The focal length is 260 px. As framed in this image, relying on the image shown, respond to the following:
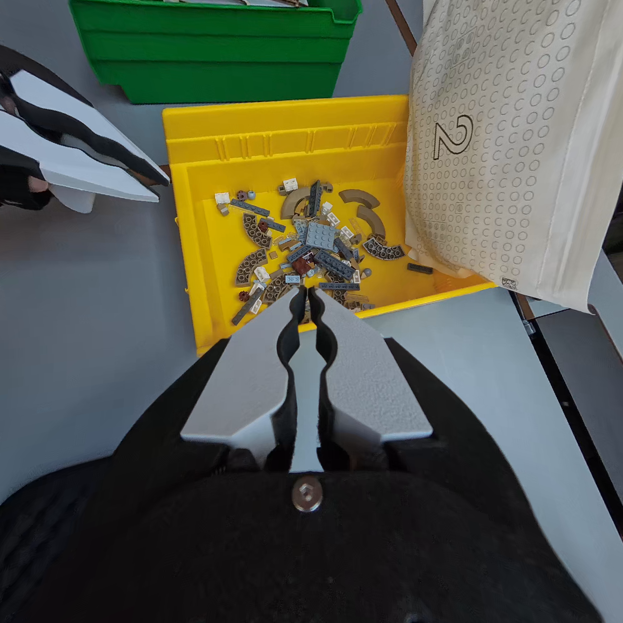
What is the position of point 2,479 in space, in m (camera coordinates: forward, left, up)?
(0.228, 0.270, -0.147)

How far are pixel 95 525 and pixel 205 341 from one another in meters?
0.190

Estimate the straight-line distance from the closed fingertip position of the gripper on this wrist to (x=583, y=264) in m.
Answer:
0.169

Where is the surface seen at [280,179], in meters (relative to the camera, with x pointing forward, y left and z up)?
(0.319, 0.038, 0.161)

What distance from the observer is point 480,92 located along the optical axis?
7.27 inches

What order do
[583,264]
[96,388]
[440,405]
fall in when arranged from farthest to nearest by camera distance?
[96,388] > [583,264] > [440,405]

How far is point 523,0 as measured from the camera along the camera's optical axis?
0.502ft

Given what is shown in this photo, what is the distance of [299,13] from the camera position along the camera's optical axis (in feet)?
0.889

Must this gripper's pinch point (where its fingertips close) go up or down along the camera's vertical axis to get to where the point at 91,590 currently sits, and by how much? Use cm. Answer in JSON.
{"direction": "down", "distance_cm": 5.5}

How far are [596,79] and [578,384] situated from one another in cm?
33.3

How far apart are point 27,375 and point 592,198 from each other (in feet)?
1.510

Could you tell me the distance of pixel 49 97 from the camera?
0.588ft

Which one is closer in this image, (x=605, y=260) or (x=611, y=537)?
(x=611, y=537)

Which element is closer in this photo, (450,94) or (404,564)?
(404,564)

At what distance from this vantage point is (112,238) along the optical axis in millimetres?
294

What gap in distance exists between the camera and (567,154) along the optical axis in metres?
0.150

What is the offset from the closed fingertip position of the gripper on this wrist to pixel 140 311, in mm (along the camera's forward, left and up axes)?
(126, 181, -13)

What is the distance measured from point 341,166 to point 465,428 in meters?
0.332

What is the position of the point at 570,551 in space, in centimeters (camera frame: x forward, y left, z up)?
(27.0, -26.8, -24.7)

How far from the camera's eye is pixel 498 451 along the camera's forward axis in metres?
0.061

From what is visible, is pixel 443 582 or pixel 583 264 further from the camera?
pixel 583 264

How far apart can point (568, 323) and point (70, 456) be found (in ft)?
1.890

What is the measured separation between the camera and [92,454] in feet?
0.792

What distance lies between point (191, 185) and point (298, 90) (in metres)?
0.206

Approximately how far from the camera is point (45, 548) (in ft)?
0.680

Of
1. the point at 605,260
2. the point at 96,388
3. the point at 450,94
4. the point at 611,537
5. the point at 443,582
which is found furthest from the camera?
the point at 605,260

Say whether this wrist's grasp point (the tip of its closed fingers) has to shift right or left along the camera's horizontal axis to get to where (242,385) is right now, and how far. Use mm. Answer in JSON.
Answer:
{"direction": "left", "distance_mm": 19}
